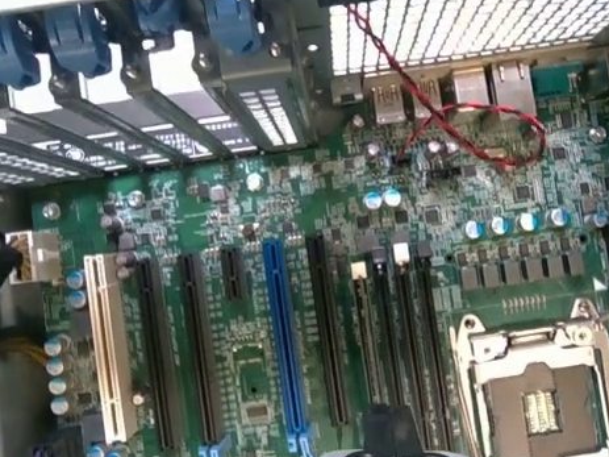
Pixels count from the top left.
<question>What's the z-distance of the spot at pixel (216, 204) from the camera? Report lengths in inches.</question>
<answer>10.1 inches</answer>
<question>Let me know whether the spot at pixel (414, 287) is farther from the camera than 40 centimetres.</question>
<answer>no</answer>
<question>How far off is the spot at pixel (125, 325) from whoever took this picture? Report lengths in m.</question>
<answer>0.257 metres</answer>
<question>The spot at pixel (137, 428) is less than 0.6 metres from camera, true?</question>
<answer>yes</answer>
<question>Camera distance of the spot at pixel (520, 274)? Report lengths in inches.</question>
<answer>9.5 inches</answer>
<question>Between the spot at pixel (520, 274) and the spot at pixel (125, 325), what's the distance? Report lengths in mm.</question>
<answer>192 millimetres</answer>
